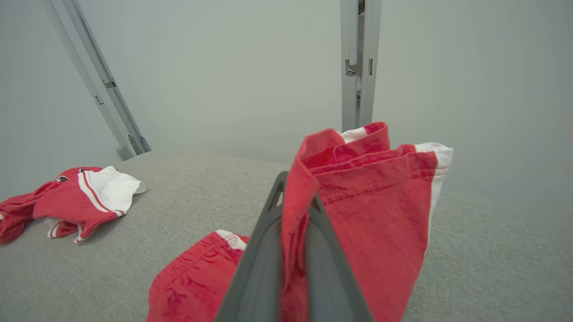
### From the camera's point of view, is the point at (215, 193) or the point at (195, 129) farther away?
the point at (195, 129)

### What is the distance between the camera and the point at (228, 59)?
65.2 centimeters

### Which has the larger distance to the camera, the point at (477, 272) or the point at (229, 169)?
the point at (229, 169)

